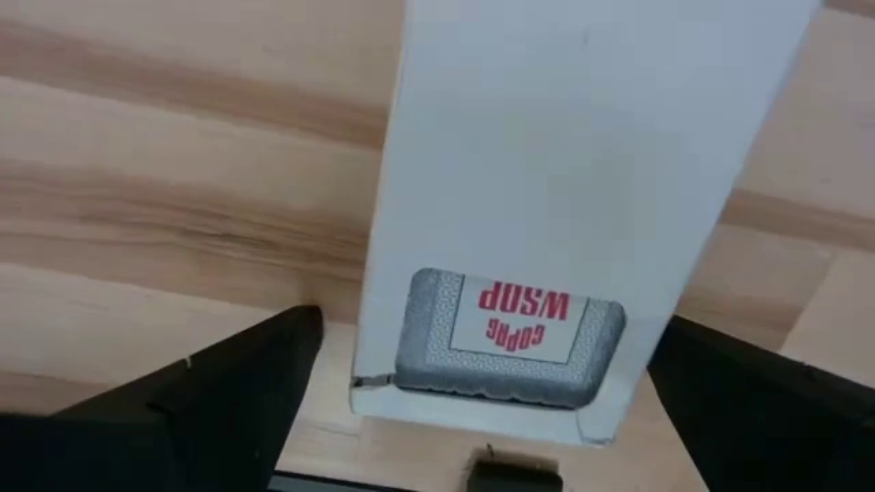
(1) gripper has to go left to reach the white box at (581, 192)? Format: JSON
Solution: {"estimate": false}
